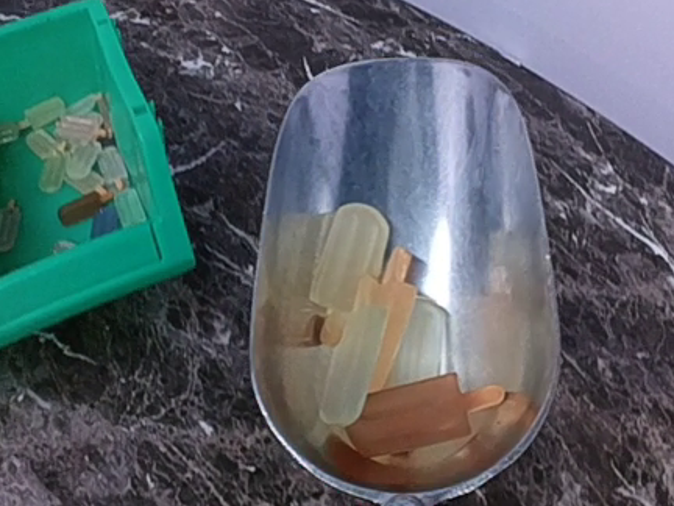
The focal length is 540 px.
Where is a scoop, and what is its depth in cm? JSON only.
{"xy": [420, 139], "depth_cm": 13.6}
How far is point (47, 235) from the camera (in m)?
0.256
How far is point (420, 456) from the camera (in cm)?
9.9
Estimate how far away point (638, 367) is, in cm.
33.9
